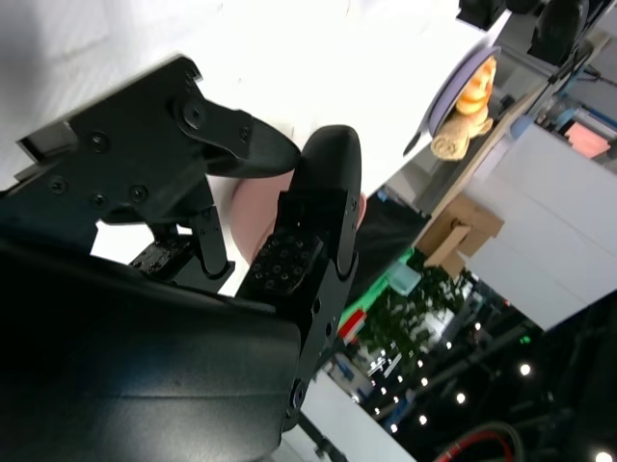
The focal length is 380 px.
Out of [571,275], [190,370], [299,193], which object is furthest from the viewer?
[571,275]

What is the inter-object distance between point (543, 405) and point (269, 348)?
5.105m

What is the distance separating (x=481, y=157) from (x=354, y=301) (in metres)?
1.044

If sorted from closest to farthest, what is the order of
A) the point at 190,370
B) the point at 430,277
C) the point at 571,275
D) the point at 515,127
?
the point at 190,370
the point at 515,127
the point at 571,275
the point at 430,277

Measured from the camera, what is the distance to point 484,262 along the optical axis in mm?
2313

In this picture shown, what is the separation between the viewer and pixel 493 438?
4.508 metres

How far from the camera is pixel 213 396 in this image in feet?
0.232

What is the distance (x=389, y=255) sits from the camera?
1127 millimetres

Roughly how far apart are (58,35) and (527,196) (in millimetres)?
2201

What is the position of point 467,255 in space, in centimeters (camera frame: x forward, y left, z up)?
(226.3, -93.0, -13.1)

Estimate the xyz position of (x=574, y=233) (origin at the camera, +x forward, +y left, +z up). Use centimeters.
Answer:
(192.8, -134.8, 0.1)

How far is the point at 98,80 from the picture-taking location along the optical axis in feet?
0.550

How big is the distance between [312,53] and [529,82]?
186.5 centimetres

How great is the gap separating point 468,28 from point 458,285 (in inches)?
153.63

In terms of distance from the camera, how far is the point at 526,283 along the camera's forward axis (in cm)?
221.7

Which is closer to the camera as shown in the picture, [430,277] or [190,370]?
[190,370]

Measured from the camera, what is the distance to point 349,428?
2.004 metres

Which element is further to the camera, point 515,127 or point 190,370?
point 515,127

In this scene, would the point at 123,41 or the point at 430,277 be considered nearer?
the point at 123,41

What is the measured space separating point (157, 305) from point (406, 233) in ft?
3.692

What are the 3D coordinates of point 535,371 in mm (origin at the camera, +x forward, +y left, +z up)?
(4407, -2629, -1613)

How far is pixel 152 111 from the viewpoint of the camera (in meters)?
0.078

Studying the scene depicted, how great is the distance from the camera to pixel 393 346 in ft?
13.627
